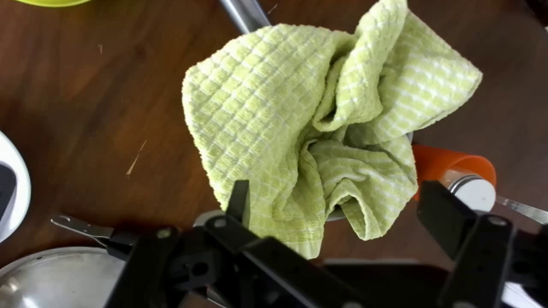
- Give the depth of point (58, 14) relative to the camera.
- 26.6 centimetres
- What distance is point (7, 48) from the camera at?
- 26.4 centimetres
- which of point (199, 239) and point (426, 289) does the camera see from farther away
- point (199, 239)
